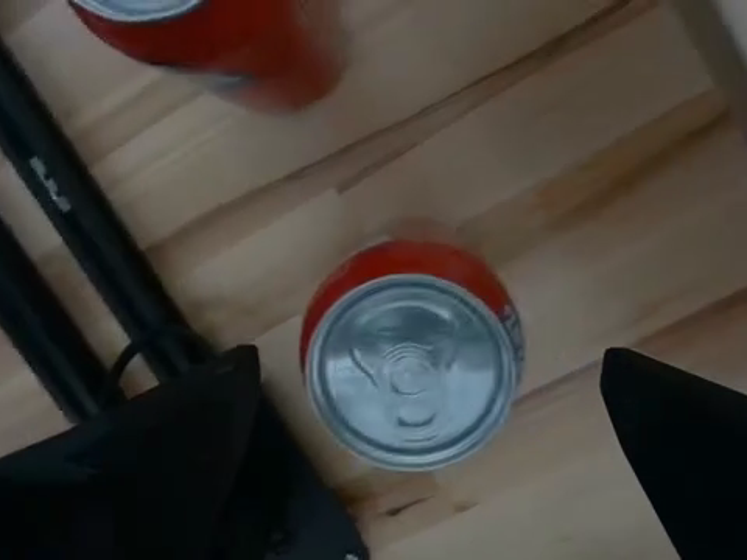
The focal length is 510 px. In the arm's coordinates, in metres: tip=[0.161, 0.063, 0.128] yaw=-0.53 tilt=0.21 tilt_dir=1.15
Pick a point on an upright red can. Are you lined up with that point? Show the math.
Upright red can: pixel (410, 371)
Going straight down, the gripper lands at: (429, 342)
Offset right in the picture: about -0.006 m
Offset up in the picture: about -0.008 m
Picture right, in the arm's axes = (cos(yaw), sin(yaw)) = (cos(-0.53), sin(-0.53)) = (0.863, -0.506)
Picture up, in the arm's axes = (-sin(yaw), cos(yaw)) = (0.506, 0.863)
Move = offset right * picture right + offset up * picture up = -0.006 * (0.863, -0.506) + (-0.008) * (0.506, 0.863) = (-0.009, -0.004) m
Goal = tip + move = (0.161, 0.063) + (-0.009, -0.004) = (0.152, 0.059) m
Length of the move = sqrt((-0.009)^2 + (-0.004)^2) = 0.010 m
Lined up (within 0.02 m)? 0.010 < 0.02, so yes
